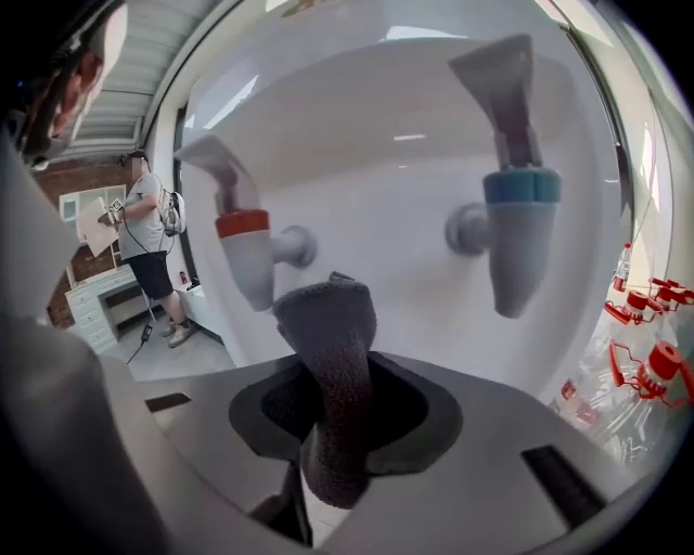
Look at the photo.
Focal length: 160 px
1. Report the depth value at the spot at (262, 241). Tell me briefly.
Approximately 7.0 cm.
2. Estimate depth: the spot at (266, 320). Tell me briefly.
It's about 13.1 cm away.
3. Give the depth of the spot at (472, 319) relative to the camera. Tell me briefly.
It's about 9.0 cm away.
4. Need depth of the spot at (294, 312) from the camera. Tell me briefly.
Looks like 8.4 cm.
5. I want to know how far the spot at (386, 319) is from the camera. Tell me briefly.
The depth is 10.9 cm.
